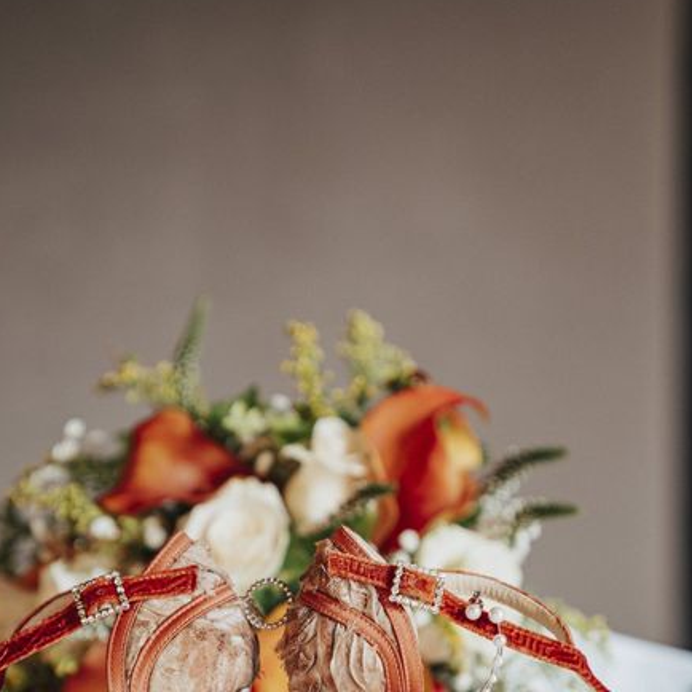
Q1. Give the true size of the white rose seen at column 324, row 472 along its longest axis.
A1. 6.2 centimetres

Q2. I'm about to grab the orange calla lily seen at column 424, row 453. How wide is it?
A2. 5.6 centimetres

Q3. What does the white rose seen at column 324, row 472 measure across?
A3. 4.3 centimetres

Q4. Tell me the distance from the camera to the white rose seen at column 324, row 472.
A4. 78.8 centimetres

